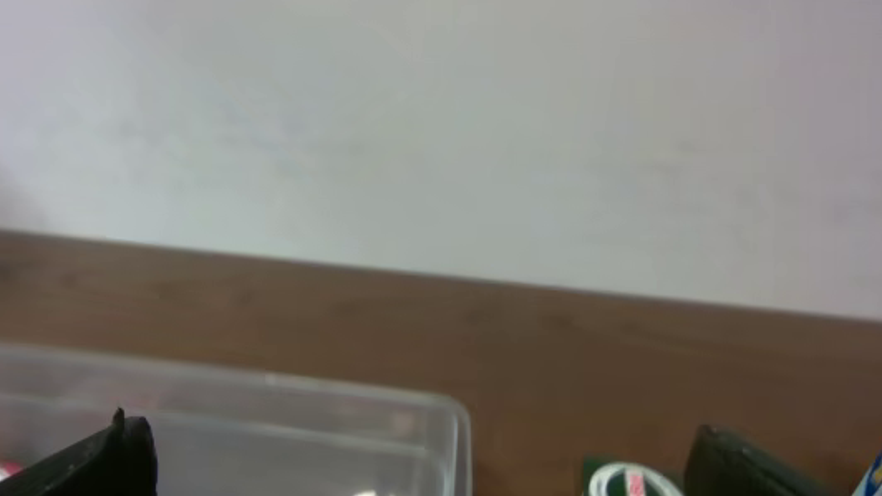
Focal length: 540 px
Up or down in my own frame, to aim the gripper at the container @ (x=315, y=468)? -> Down.
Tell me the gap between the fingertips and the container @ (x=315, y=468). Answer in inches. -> About 9.5 in.
